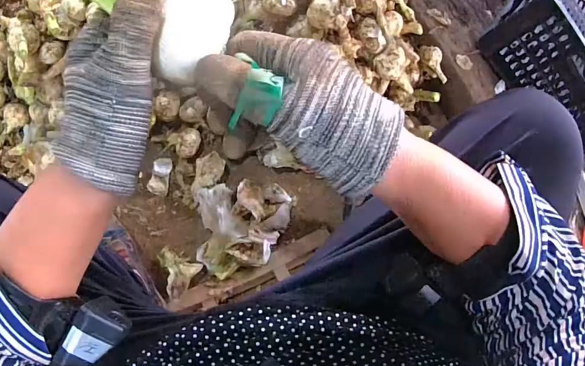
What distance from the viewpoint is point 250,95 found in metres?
0.19

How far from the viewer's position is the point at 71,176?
18.2 cm

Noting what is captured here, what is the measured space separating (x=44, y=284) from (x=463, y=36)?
0.73 metres

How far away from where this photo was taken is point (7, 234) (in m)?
0.17

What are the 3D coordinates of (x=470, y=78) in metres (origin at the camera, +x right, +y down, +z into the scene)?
(0.337, -0.172, 0.630)

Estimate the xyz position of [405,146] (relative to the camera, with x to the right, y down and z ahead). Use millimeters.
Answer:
(65, -19, 210)

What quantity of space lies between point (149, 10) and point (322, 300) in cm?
26.4

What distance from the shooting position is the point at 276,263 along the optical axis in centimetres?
62.5

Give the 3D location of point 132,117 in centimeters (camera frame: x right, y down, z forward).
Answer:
(-8.5, -3.4, 18.7)

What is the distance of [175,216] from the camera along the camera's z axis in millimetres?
642

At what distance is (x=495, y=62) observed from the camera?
62.1 cm

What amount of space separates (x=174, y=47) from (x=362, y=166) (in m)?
0.12

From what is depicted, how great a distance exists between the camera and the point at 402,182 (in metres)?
0.20

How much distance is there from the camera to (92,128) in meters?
0.18

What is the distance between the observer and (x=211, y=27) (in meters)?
0.20
